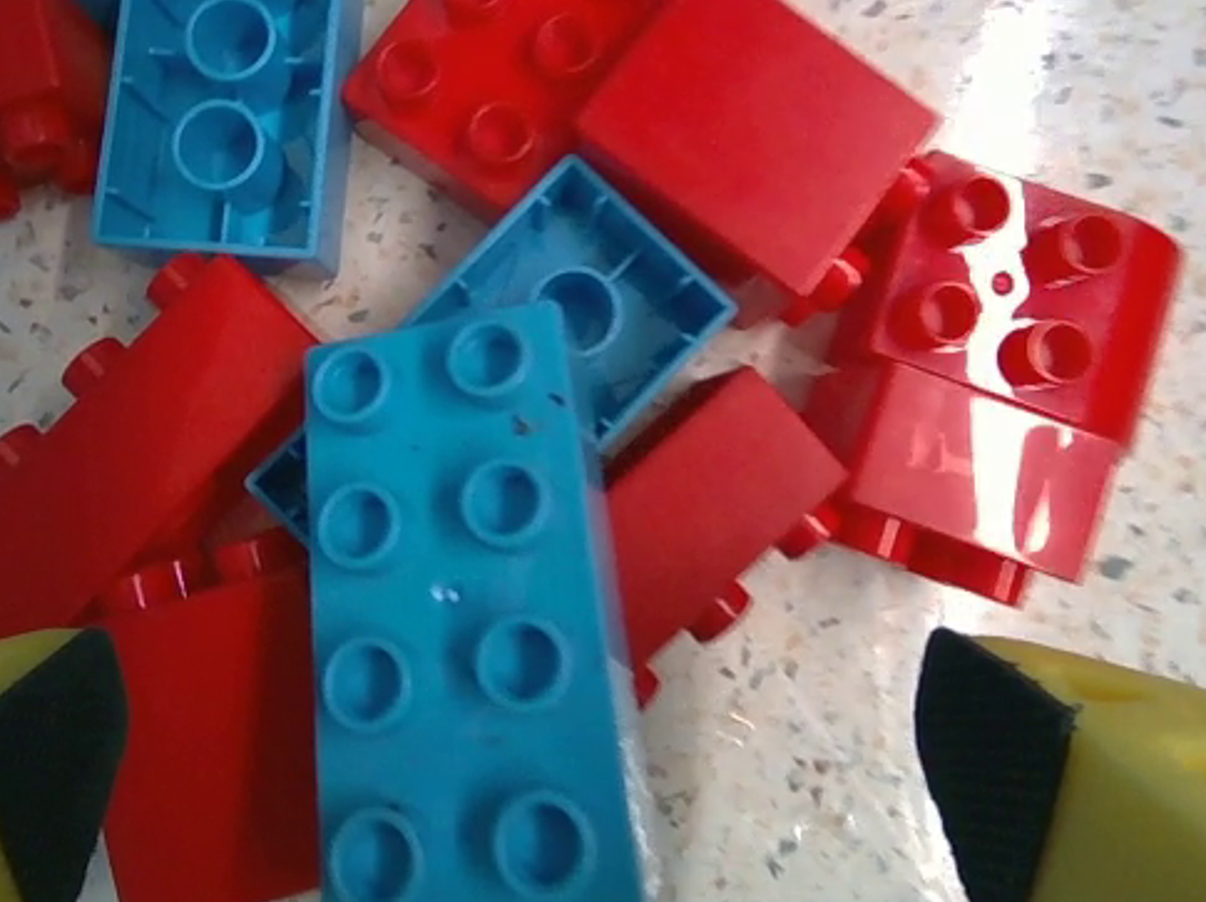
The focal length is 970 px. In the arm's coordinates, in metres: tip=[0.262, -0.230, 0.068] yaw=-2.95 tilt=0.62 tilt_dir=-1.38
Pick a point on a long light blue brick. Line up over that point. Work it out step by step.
Long light blue brick: at (461, 634)
Where the gripper would land: (520, 685)
Offset right in the image ~ -0.006 m
Offset up in the image ~ 0.004 m
Image right, in the arm's axes = (cos(yaw), sin(yaw)) = (cos(-2.95), sin(-2.95)) = (-0.982, -0.190)
Image up, in the arm's axes = (-sin(yaw), cos(yaw)) = (0.190, -0.982)
Move = offset right * image right + offset up * image up = -0.006 * (-0.982, -0.190) + 0.004 * (0.190, -0.982) = (0.007, -0.003) m
New position = tip + move = (0.262, -0.230) + (0.007, -0.003) = (0.269, -0.233) m
Length of the move = sqrt(0.007**2 + (-0.003)**2) = 0.008 m
Already lined up (within 0.02 m)? 0.008 < 0.02, so yes
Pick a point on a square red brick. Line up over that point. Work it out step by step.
Square red brick: at (1005, 321)
Where the gripper would land: (520, 685)
Offset right in the image ~ 0.067 m
Offset up in the image ~ 0.042 m
Image right, in the arm's axes = (cos(yaw), sin(yaw)) = (cos(-2.95), sin(-2.95)) = (-0.982, -0.190)
Image up, in the arm's axes = (-sin(yaw), cos(yaw)) = (0.190, -0.982)
Move = offset right * image right + offset up * image up = 0.067 * (-0.982, -0.190) + 0.042 * (0.190, -0.982) = (-0.058, -0.054) m
New position = tip + move = (0.262, -0.230) + (-0.058, -0.054) = (0.204, -0.284) m
Length of the move = sqrt((-0.058)**2 + (-0.054)**2) = 0.079 m
Already lined up (within 0.02 m)? 0.079 >= 0.02, so no
